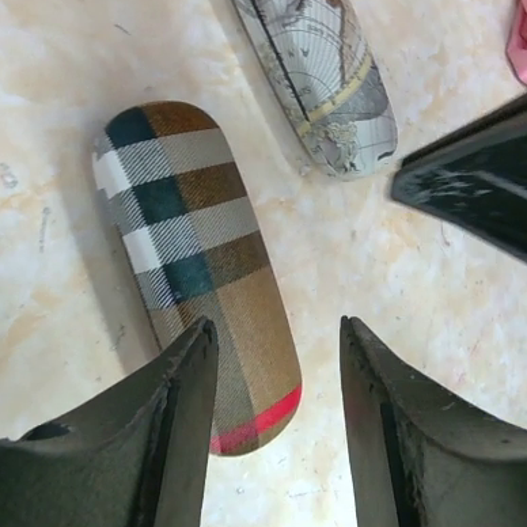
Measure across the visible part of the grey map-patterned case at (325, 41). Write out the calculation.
Actual span: about 5.8 cm
Edge pixels: (263, 68), (359, 27)
Apparent span = sqrt((359 - 263)^2 + (68 - 27)^2) = 104 px
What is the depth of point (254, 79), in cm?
29.0
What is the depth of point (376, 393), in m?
0.099
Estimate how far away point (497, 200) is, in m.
0.188
